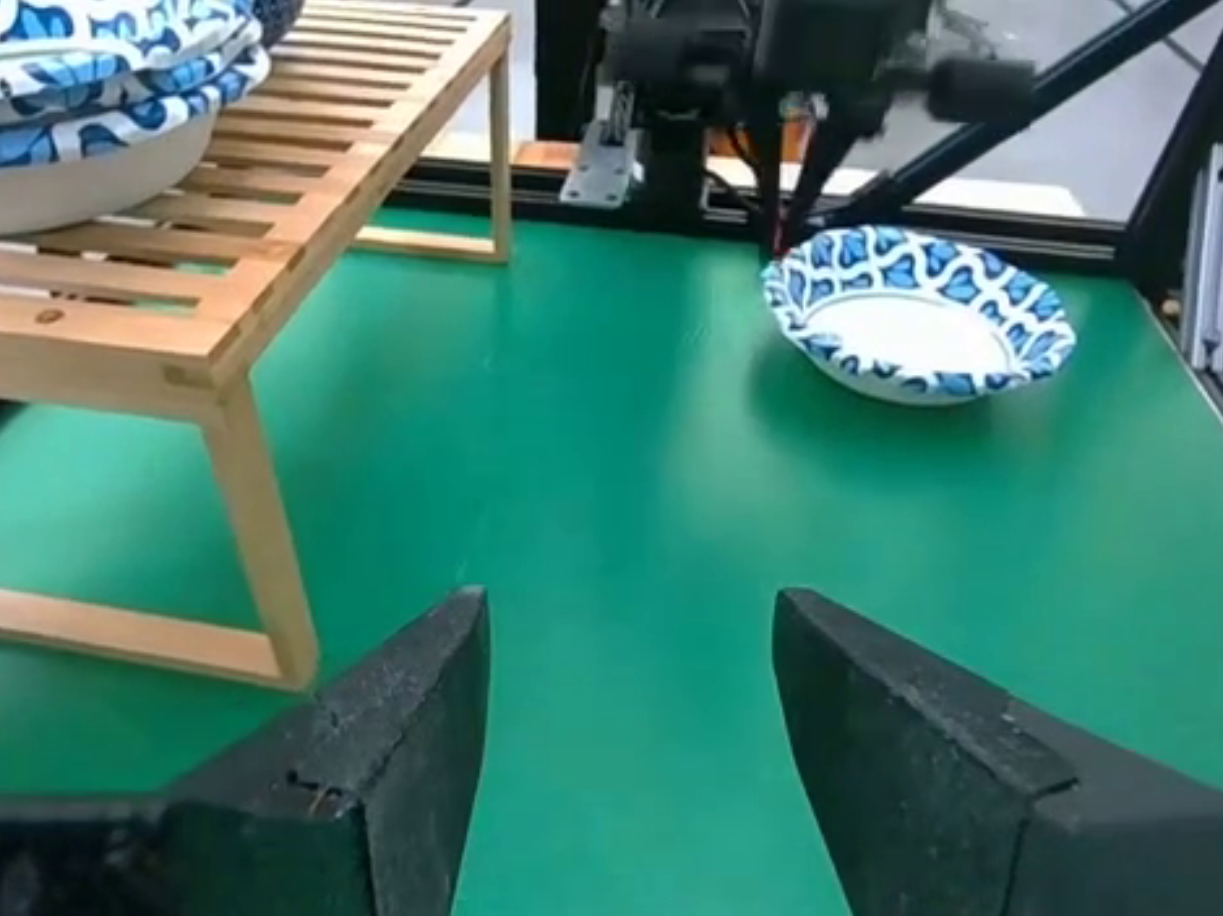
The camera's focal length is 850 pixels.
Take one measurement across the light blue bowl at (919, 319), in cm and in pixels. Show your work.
Real size ≈ 18.1 cm
Edges: (761, 278), (1066, 361)
Apparent size = √((1066 - 761)² + (361 - 278)²) = 316 px
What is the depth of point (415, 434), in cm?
47.9
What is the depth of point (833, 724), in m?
0.088
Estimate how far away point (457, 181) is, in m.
0.712
